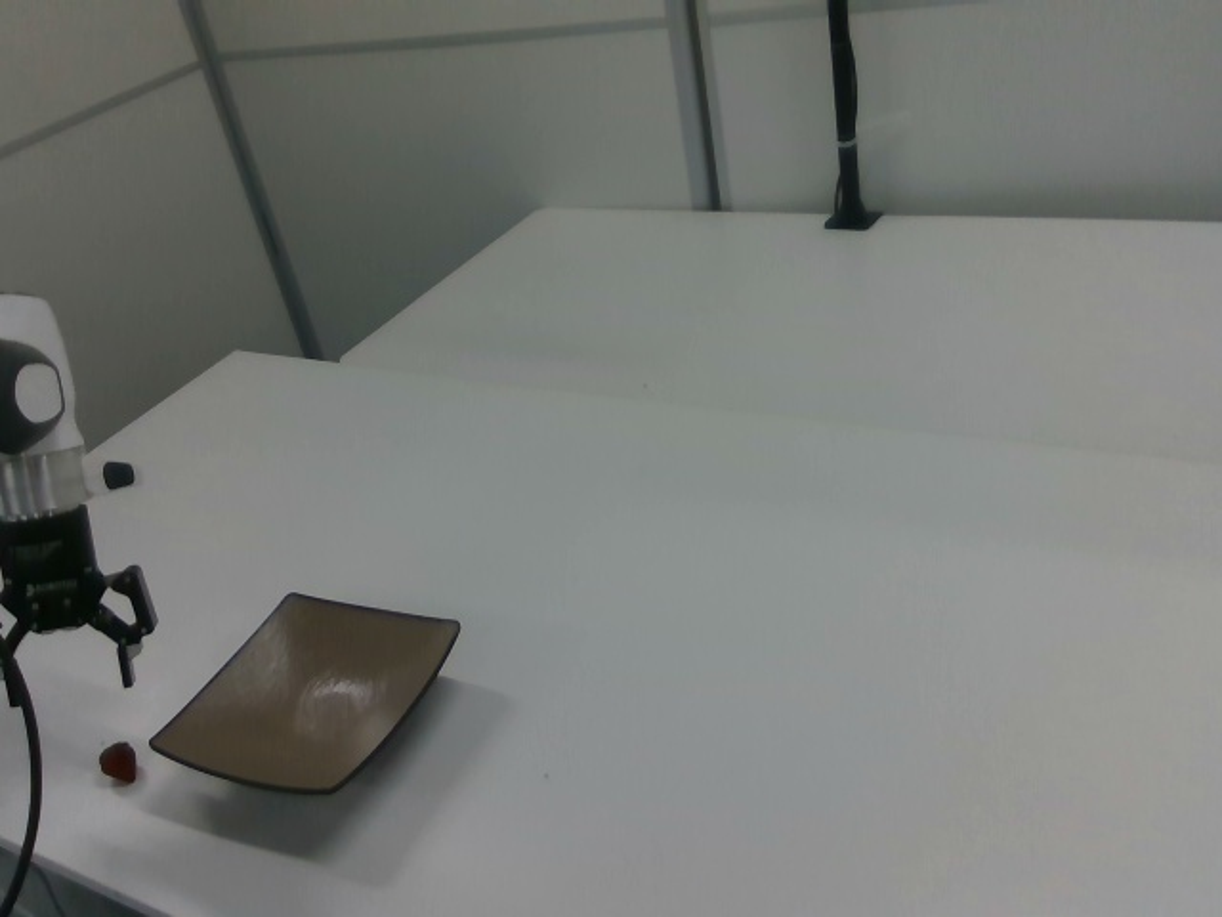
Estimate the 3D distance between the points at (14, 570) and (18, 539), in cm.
2.7
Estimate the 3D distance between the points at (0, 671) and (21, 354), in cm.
29.3
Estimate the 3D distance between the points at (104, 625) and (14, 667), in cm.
8.6
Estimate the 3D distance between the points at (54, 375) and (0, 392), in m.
0.072
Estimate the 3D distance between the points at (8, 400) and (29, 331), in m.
0.096
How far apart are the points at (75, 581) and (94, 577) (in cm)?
1.5
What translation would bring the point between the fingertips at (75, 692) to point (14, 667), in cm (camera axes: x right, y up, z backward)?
-4.5, 2.5, 1.8
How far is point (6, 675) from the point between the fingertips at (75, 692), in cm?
5.7
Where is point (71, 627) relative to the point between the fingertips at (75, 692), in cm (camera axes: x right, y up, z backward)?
0.2, 5.9, 1.1
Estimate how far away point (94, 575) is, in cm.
100.5
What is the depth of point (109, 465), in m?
1.017
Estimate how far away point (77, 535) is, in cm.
98.6
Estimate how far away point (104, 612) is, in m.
1.030
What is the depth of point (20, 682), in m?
1.014
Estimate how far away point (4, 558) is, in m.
0.971
